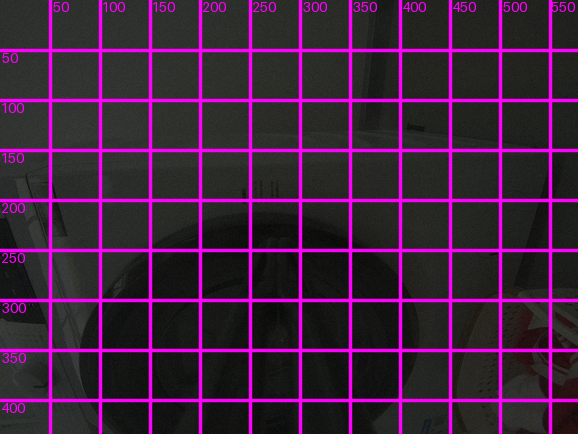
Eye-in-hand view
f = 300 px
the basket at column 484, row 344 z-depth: 44.4 cm.
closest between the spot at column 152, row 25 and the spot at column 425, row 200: The spot at column 425, row 200.
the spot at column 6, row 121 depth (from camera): 84.5 cm.
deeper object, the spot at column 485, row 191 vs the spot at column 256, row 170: The spot at column 485, row 191.
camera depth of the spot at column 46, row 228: 37.0 cm.
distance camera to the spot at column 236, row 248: 38.6 cm.
